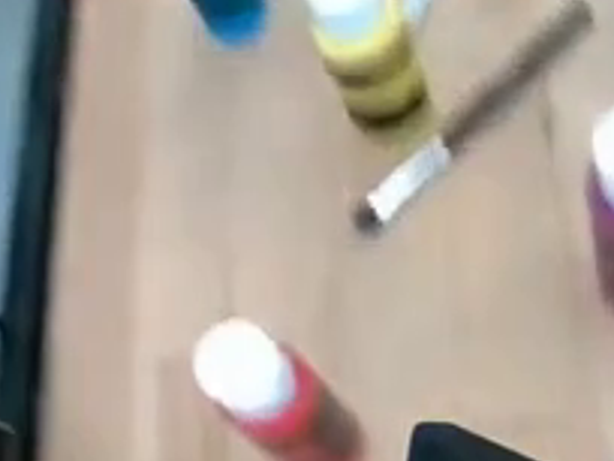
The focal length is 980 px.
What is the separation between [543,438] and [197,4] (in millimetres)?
257

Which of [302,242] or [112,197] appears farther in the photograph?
[112,197]

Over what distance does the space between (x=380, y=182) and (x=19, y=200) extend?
18.9cm

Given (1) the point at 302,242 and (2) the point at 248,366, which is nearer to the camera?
(2) the point at 248,366

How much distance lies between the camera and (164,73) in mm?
517

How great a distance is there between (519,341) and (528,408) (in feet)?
0.087

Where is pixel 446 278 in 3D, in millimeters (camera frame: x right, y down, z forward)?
(54, 20, 419)

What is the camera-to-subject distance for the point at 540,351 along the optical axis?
15.57 inches

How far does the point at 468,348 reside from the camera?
1.324ft

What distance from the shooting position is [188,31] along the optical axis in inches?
20.66

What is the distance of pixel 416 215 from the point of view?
0.436 metres

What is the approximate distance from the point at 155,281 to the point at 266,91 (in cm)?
10.8

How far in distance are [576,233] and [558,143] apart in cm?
4.2

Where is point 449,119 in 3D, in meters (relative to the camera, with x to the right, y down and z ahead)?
(0.058, -0.047, 0.452)

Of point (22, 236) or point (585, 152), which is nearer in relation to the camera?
point (585, 152)

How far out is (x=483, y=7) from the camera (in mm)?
474

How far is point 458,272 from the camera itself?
419 mm

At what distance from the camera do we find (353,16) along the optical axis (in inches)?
14.90

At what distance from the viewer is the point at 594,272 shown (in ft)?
1.325

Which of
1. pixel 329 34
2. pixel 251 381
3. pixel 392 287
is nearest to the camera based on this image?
pixel 251 381

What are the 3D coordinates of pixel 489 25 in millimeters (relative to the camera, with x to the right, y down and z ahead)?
(76, -90, 469)

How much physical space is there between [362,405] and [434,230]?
0.263 feet

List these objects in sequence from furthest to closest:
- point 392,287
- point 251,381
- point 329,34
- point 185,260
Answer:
point 185,260 > point 392,287 > point 329,34 > point 251,381
